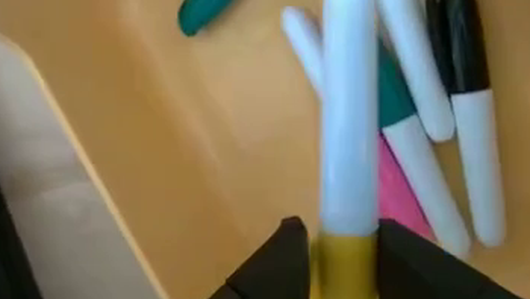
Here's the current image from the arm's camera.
Prompt: Relative to the pink-capped marker seen at (x=409, y=210), is the camera's pointing error a leftward one?
A) yes
B) no
Response: A) yes

Prompt: To put the pink-capped marker seen at (x=409, y=210) at the image centre by sliding the object itself, should it move left or right?
A) left
B) right
Response: A) left

